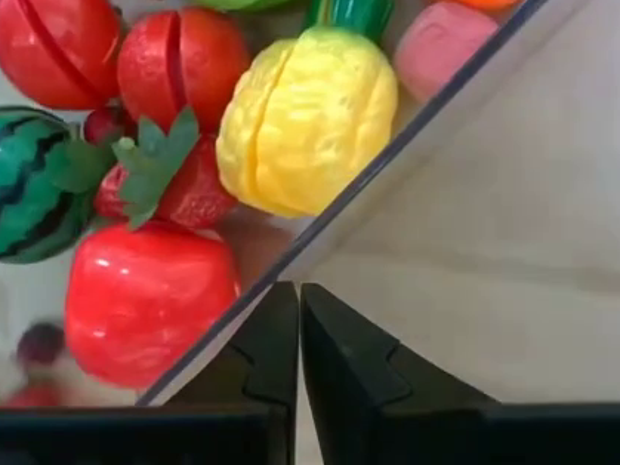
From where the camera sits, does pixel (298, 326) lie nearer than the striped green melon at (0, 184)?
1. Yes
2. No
1.

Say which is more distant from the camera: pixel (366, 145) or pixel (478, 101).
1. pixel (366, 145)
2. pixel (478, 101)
2.

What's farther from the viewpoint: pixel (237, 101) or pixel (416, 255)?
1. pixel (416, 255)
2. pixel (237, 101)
1.

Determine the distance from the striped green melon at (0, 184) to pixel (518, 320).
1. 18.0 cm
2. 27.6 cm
1.

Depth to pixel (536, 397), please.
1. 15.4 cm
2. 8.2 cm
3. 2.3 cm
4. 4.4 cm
1.

